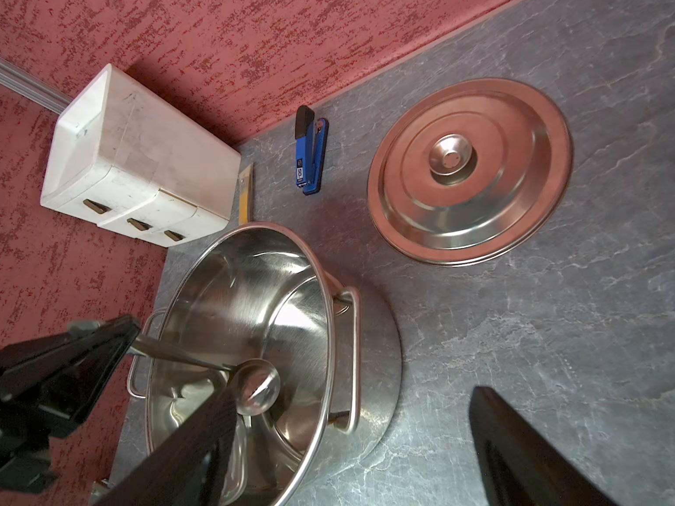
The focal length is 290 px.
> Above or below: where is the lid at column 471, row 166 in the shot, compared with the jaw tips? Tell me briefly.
In the shot, the lid at column 471, row 166 is above the jaw tips.
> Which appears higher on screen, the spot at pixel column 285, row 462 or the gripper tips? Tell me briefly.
In the photo, the gripper tips appear higher than the spot at pixel column 285, row 462.
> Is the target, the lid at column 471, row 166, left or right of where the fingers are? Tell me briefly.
Easy: right.
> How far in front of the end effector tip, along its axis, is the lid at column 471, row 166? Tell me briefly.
The lid at column 471, row 166 is 0.31 metres ahead.
